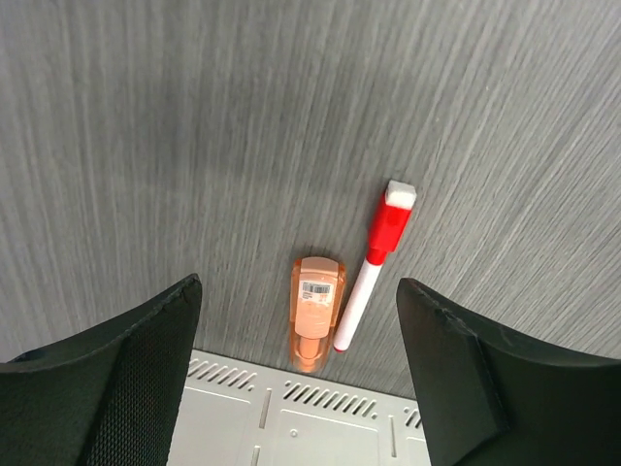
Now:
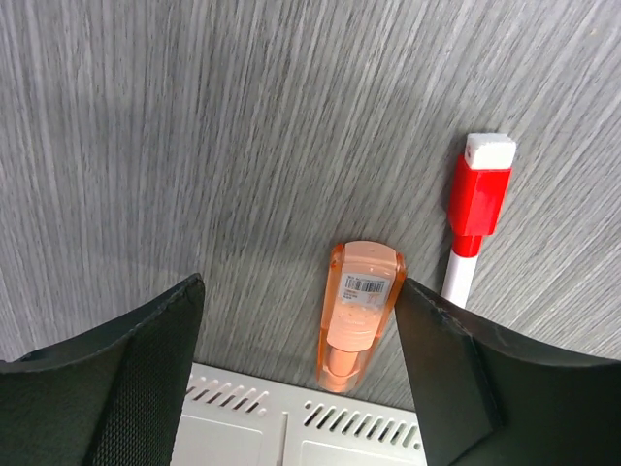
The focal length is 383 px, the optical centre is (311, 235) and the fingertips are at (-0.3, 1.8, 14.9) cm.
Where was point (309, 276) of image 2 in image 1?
[278, 283]
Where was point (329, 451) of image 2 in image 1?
[304, 418]
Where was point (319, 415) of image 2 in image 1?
[296, 391]
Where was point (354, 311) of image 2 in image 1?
[311, 307]
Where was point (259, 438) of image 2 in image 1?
[248, 407]
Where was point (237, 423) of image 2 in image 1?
[231, 395]
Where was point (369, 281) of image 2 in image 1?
[318, 285]
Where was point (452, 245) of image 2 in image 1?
[366, 256]
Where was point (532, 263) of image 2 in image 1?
[438, 270]
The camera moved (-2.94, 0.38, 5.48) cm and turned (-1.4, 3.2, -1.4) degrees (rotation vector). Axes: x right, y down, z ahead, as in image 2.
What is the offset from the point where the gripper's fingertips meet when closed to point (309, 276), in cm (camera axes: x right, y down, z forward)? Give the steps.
In image 1: (278, 283)
Lens distortion: small
Corrected for the turn = (278, 283) rotated by (1.4, -3.2, 1.4) degrees = (255, 273)
Parallax in x = 255 − 309 = -54 px
Pixels from centre = 255 − 311 = -56 px
Depth = (focal length × move right − pixels from centre × move ahead) ÷ parallax = (383 × (-2.94) − (-56) × 5.48) ÷ (-54) = (-1126.02 − (-306.88)) ÷ (-54) = -819.14 ÷ (-54) = 15.2 cm
Right of the camera = (x − centre x) × depth ÷ focal length = (309 − 311) × 15.2 ÷ 383 = -0.1 cm
Down from the camera = (y − centre y) × depth ÷ focal length = (276 − 235) × 15.2 ÷ 383 = 1.6 cm
From the fingertips = (right, down, depth) − fingertips = (-0.1, 1.6, 15.2) − (-0.3, 1.8, 14.9) = (0.2, -0.2, 0.3) cm
Would closing now pinch that exact spot? yes
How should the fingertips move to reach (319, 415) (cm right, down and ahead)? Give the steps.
In image 1: (296, 391)
Lens distortion: small
Corrected for the turn = (296, 391) rotated by (1.4, -3.2, 1.4) degrees = (271, 380)
Parallax in x = 271 − 319 = -48 px
Pixels from centre = 271 − 311 = -40 px
Depth = (focal length × move right − pixels from centre × move ahead) ÷ parallax = (383 × (-2.94) − (-40) × 5.48) ÷ (-48) = (-1126.02 − (-219.2)) ÷ (-48) = -906.82 ÷ (-48) = 18.9 cm
Right of the camera = (x − centre x) × depth ÷ focal length = (319 − 311) × 18.9 ÷ 383 = 0.4 cm
Down from the camera = (y − centre y) × depth ÷ focal length = (415 − 235) × 18.9 ÷ 383 = 8.9 cm
From the fingertips = (right, down, depth) − fingertips = (0.4, 8.9, 18.9) − (-0.3, 1.8, 14.9) = (0.7, 7.1, 4.0) cm
Would closing now pinch that exact spot? no
